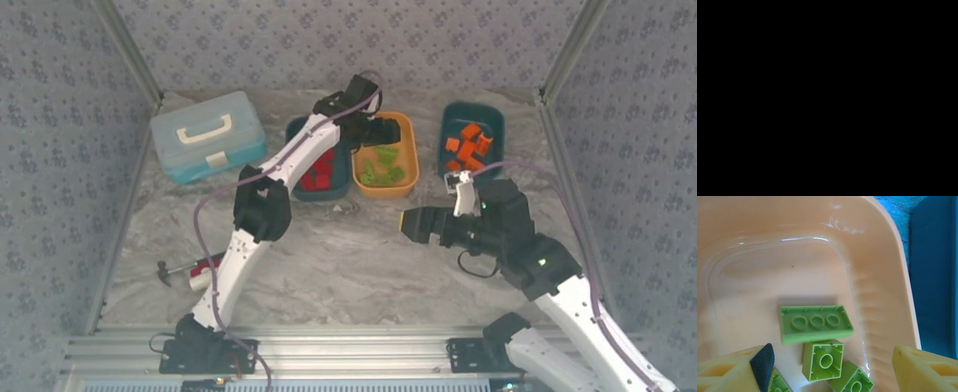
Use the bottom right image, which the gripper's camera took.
Operator: Is the orange tub near (882,298) less than 20 centimeters from where the fingers end? Reply YES or NO.
Robot: YES
Operator: State the lateral offset of the green lego near (815,323) with respect to the gripper tips. I need it in centimetres.
Robot: The arm's lateral step to align the jaws with the green lego near (815,323) is 1.4 centimeters left.
Operator: How far does the hand have to reach forward to get level with the green lego near (815,323)? I need it in centimetres.
Robot: Only counting the approach direction, the green lego near (815,323) is forward of the fingertip plane by 4.8 centimeters.
